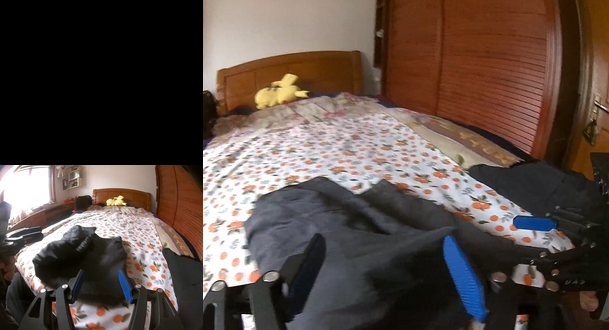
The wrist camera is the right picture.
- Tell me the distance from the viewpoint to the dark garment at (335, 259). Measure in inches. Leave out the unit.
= 6.2
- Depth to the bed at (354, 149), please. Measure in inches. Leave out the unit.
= 28.4
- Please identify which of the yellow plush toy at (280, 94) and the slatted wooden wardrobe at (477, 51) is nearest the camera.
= slatted wooden wardrobe
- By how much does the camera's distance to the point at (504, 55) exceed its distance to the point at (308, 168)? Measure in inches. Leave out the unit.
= 7.0
